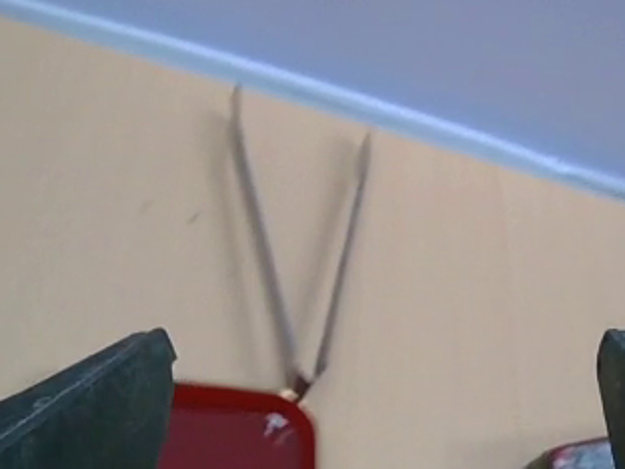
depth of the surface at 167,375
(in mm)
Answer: 156 mm
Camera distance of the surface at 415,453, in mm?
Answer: 499 mm
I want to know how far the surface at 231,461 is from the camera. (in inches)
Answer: 18.3 in
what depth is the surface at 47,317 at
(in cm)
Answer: 50.0 cm
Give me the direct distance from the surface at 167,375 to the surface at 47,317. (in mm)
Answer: 368 mm
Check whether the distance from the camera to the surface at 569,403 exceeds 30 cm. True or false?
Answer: true
